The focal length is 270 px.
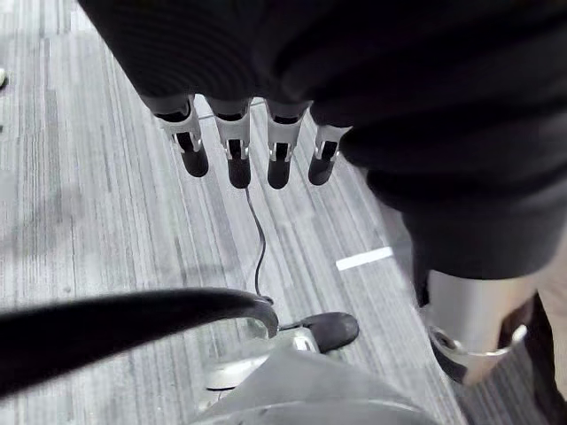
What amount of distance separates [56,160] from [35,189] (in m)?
0.081

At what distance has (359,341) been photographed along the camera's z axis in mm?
517

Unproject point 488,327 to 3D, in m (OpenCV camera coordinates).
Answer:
(0.049, 0.026, 0.066)

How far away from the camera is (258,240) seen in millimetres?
592

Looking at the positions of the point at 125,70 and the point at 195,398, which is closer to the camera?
the point at 125,70

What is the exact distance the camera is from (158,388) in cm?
48.9

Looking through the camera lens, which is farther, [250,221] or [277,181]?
[250,221]

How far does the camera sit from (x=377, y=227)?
0.608 metres

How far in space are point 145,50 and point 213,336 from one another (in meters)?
0.535

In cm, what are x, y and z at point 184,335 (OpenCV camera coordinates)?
(-20.4, 22.0, 51.7)

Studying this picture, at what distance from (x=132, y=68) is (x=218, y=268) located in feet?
1.722

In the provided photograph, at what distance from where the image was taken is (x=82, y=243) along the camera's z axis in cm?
57.8

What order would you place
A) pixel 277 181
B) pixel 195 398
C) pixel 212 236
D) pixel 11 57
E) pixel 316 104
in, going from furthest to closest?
pixel 11 57 → pixel 212 236 → pixel 195 398 → pixel 277 181 → pixel 316 104

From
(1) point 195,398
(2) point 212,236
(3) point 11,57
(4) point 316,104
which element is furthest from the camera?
(3) point 11,57

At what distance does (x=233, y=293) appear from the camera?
0.358ft

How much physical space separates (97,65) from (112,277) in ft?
2.054

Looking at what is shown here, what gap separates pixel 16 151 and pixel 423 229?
946 mm

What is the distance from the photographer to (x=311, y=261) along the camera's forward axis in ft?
1.894

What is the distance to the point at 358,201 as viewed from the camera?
0.632m

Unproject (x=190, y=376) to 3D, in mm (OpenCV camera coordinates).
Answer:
(-183, 286, 494)

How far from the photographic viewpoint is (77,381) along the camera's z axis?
1.615 ft

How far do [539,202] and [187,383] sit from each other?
584 mm
